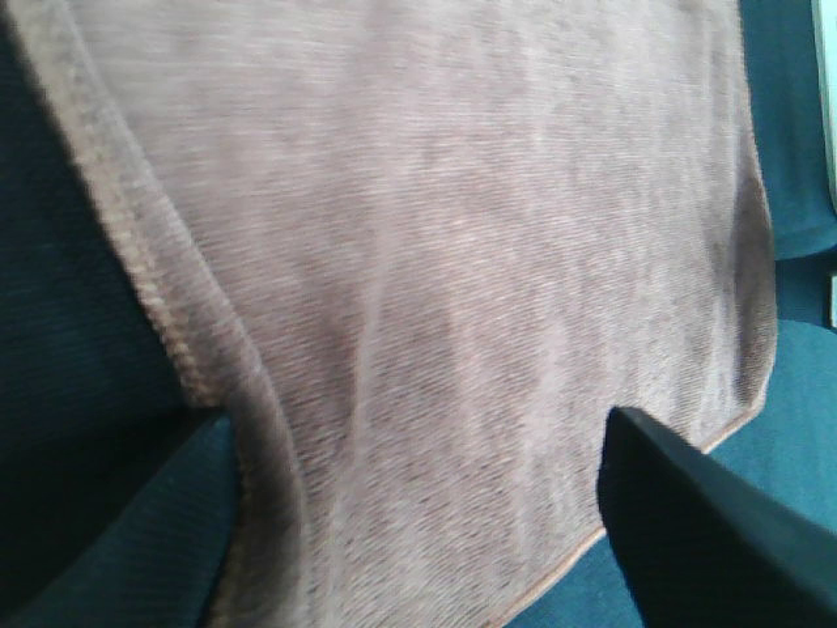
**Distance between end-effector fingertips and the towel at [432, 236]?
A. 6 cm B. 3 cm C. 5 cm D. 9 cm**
A

